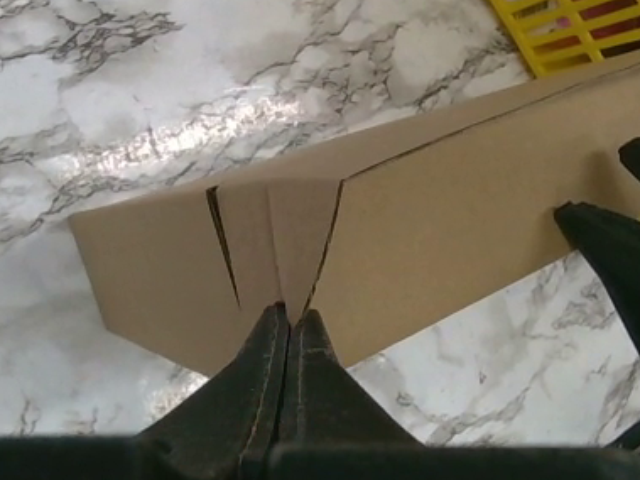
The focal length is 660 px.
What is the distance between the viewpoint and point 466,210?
210 millimetres

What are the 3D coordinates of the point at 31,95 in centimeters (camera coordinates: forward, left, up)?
(31.7, 13.9, 6.9)

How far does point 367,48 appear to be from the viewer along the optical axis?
41.9cm

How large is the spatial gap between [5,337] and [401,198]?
0.213m

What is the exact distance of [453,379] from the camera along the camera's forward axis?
0.447 m

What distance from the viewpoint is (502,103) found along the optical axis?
0.225 meters

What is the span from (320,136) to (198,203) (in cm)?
21.6

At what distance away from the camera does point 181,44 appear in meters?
0.356

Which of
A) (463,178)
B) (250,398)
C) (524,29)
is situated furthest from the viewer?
(524,29)

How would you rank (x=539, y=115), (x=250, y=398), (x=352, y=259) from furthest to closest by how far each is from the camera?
(x=539, y=115)
(x=352, y=259)
(x=250, y=398)

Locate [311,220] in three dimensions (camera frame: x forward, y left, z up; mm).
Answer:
(173, 2, 5)

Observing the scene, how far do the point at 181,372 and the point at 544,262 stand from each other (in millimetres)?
204

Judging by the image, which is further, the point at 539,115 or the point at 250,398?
the point at 539,115

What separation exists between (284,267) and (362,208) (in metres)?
0.031

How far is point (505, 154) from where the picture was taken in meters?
0.220

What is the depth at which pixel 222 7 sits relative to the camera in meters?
0.369

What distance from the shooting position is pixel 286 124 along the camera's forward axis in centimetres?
38.7

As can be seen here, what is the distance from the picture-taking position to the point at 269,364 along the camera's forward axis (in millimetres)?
106

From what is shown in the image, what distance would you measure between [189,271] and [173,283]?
19mm

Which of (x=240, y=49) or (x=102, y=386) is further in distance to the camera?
(x=240, y=49)

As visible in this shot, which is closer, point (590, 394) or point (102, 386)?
point (102, 386)

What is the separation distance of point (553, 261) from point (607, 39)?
24.5cm

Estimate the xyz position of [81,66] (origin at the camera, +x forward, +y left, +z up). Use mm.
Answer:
(329, 119, 86)
